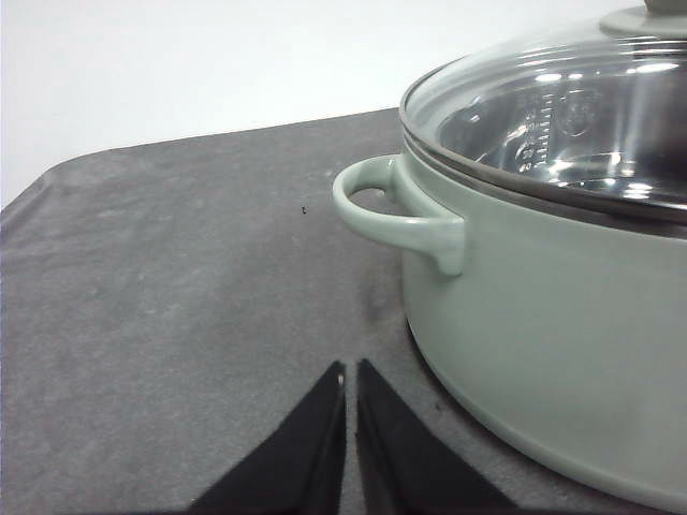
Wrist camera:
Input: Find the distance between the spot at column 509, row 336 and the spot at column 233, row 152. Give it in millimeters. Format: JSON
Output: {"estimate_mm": 542}
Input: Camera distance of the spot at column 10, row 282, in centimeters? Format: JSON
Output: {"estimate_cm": 42.2}
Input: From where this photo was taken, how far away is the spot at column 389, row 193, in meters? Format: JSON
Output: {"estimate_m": 0.236}
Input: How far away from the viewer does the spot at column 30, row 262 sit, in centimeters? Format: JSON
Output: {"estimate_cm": 44.9}
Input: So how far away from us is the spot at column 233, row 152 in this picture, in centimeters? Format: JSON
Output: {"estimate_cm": 64.8}
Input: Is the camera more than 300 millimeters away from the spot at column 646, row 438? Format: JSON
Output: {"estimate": false}
